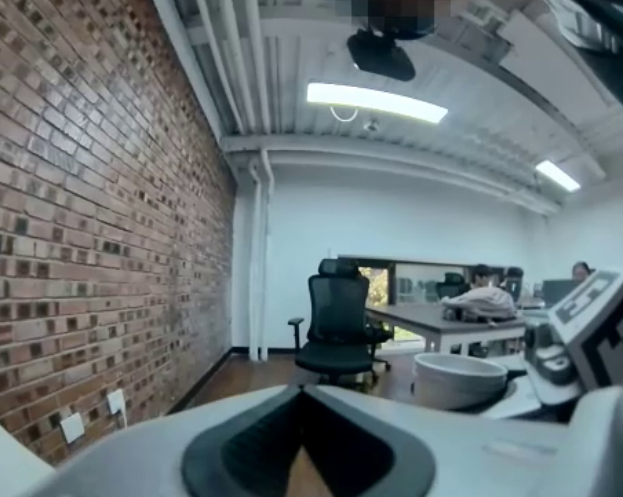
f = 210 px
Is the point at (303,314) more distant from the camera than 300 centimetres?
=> no
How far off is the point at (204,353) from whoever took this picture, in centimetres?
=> Estimated at 144.9 centimetres.
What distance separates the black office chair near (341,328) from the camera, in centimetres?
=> It's 150.9 centimetres away.
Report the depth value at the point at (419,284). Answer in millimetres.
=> Looks like 2971 millimetres.
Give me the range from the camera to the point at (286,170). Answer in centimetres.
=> I'd estimate 266.4 centimetres.
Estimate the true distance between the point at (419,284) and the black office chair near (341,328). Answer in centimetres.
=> 203.9 centimetres
